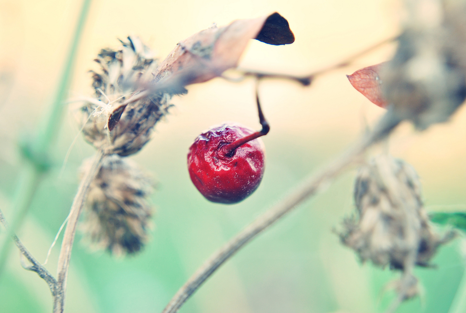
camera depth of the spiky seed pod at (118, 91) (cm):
4
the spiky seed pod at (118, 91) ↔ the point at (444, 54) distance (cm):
4
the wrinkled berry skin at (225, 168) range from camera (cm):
4
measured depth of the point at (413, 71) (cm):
3
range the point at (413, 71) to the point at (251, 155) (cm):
2
